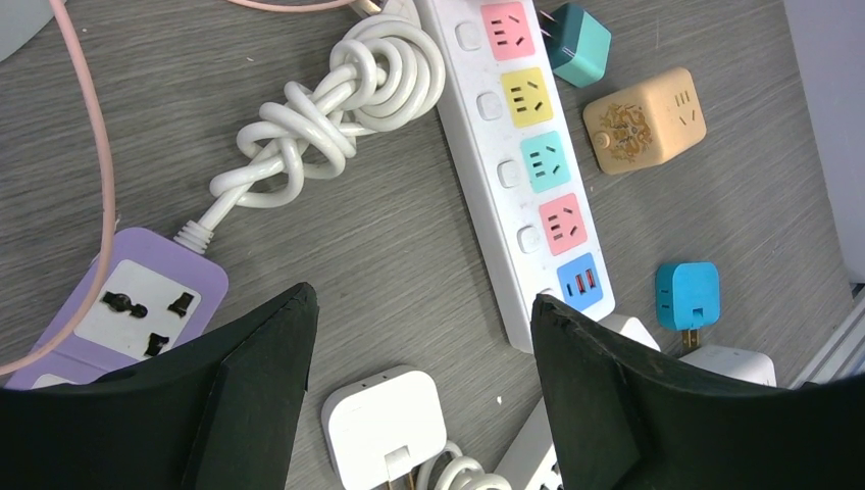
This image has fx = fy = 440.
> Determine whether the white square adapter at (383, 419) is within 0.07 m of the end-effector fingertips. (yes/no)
no
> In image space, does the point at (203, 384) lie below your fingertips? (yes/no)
yes
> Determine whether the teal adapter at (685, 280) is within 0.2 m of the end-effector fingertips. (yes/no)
no
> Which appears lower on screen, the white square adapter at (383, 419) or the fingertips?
the white square adapter at (383, 419)
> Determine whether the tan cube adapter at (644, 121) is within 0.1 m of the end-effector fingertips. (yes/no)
no
